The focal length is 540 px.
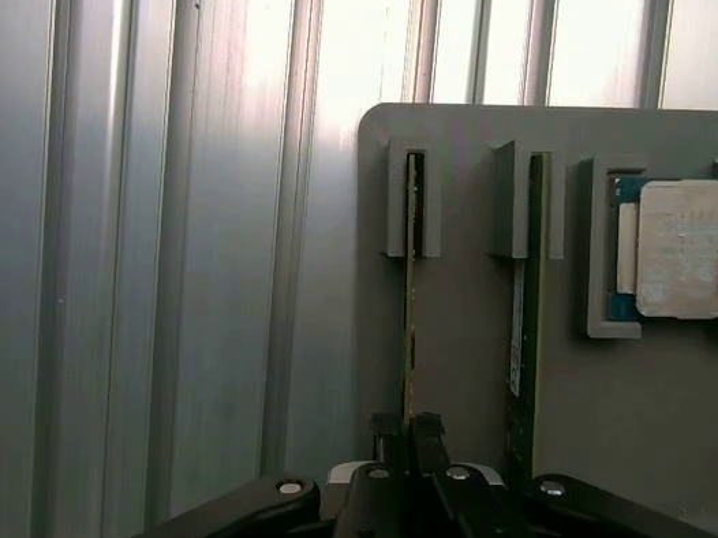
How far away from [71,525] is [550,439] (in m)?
0.171

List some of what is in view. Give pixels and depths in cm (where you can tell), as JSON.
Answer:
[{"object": "grey holder", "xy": [672, 441], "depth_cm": 18.3}, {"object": "ram", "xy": [414, 264]}, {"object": "square silver processor", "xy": [695, 250], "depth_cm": 16.4}]

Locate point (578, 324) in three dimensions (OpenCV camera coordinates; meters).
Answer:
(0.074, 0.019, 0.179)

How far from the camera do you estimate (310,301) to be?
0.186 m

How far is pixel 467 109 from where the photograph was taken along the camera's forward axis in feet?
0.579

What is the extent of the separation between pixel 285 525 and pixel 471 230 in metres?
0.113

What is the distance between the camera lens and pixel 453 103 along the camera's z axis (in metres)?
0.182

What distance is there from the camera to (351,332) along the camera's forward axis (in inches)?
7.31

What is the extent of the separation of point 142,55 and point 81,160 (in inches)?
1.64

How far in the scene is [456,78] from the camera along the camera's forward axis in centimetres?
18.2

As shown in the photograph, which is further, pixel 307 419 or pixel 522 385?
pixel 307 419

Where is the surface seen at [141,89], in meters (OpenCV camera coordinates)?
(-0.074, -0.061, 0.182)

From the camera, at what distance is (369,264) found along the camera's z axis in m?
0.181

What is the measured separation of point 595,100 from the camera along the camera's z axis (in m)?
0.182

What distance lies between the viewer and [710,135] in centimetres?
17.7

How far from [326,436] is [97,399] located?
8.1 cm
